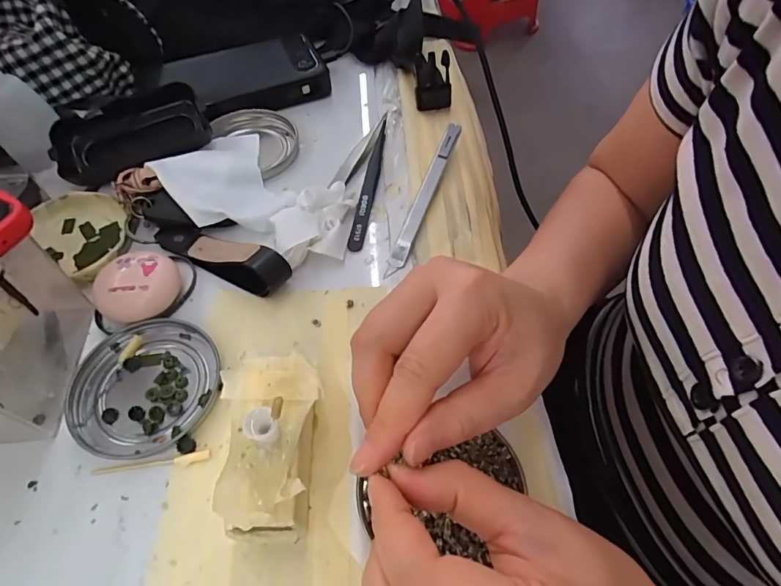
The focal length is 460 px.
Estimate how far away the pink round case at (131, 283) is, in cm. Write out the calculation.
Opposite edges: (92, 287), (181, 287)
Physical span parallel to the image plane ≈ 5.4 cm
Span in the image = 181 - 92 = 89 px
Depth = focal length × physical span / span in the image = 460 × 5.4 / 89 = 27.9 cm
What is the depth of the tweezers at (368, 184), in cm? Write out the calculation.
Opposite edges: (386, 113), (352, 252)
Physical span parallel to the image plane ≈ 10.7 cm
Span in the image = √((386 - 352)² + (252 - 113)²) = 143 px
Depth = focal length × physical span / span in the image = 460 × 10.7 / 143 = 34.4 cm
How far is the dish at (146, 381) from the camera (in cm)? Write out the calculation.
Opposite edges: (69, 390), (220, 389)
Physical span parallel to the image plane ≈ 8.5 cm
Span in the image = √((220 - 69)² + (390 - 389)²) = 151 px
Depth = focal length × physical span / span in the image = 460 × 8.5 / 151 = 25.9 cm
